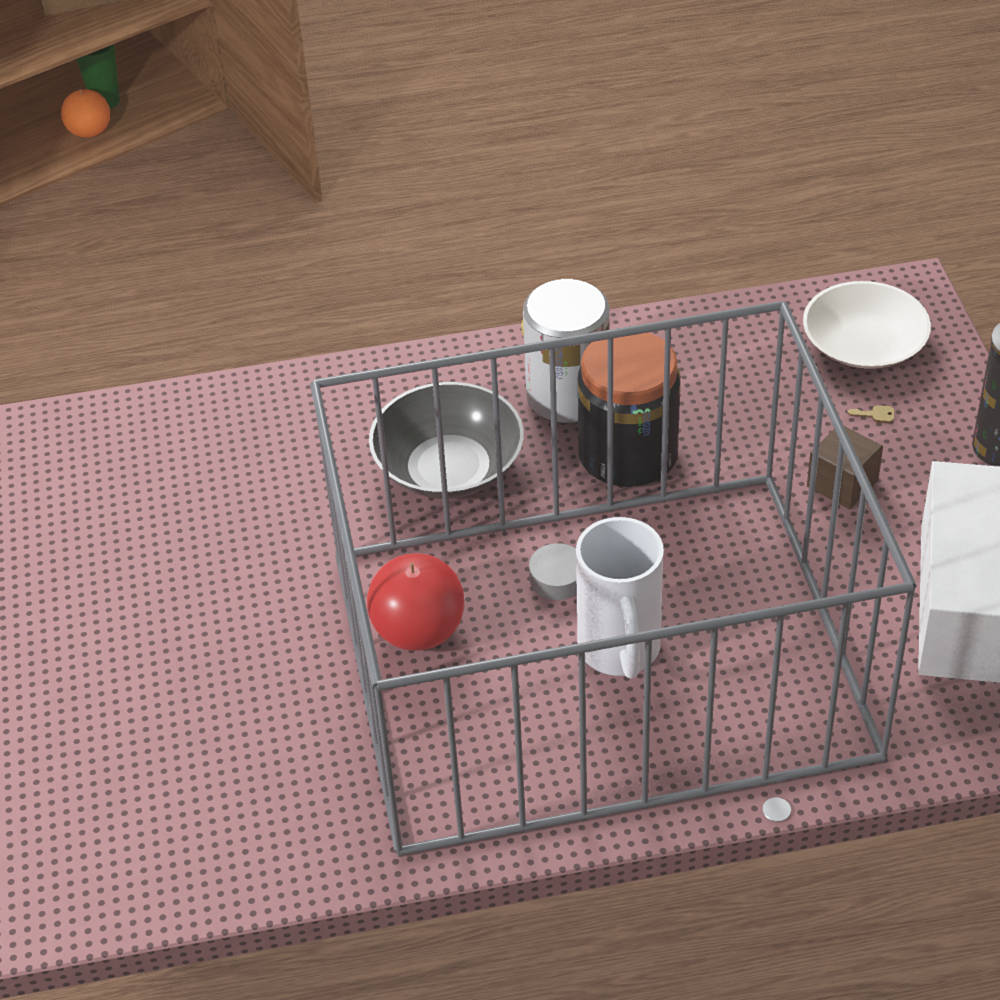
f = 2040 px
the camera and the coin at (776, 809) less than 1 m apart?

No.

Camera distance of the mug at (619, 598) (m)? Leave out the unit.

1.54

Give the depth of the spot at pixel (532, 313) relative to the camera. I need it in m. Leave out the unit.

1.74

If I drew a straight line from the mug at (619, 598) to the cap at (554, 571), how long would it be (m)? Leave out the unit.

0.13

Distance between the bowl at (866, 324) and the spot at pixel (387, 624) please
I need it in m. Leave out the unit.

0.57

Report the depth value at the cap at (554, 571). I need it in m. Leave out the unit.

1.66

